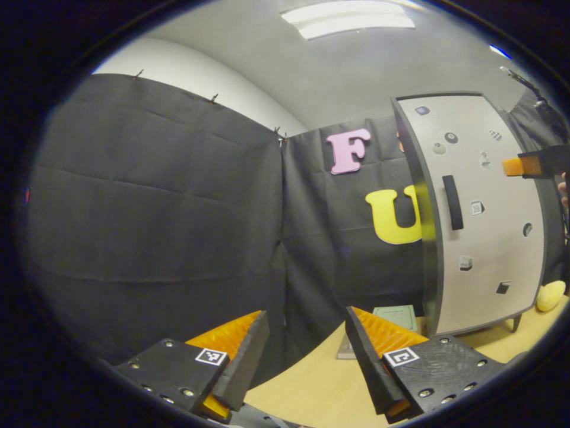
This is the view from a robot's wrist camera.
depth from camera for pixel [391, 238]
Roughly is fine. Reply in plain English.
Its depth is about 831 mm.
From this vantage point, how far off is pixel [361, 100]? Roughly is fine. Reply in plain English.
The depth is 2096 mm.
Need depth of pixel [214, 276] from the camera. Roughly is fine. Reply in plain English.
Close to 751 mm.
